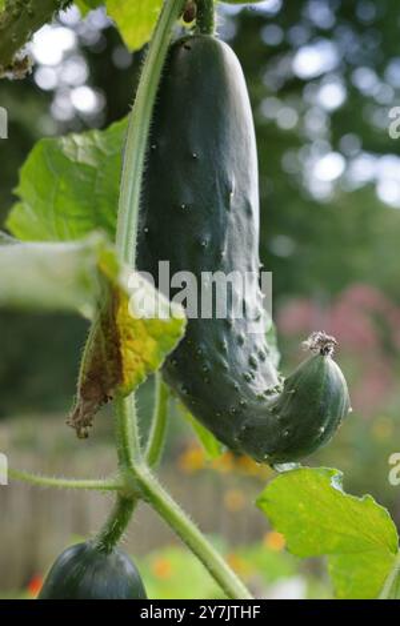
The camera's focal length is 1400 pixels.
What's the depth to the green leaf at (70, 187)? (Unit: cm) 77.4cm
How far does the large green cucumber at (226, 243) lie from the point of view of this shot? (Unit: cm) 60.1cm
Need depth of pixel (203, 275) from the camera. (Unit: cm) 59.3cm
How far away from the viewer does pixel (170, 283) sit? (Unit: cm) 58.6cm
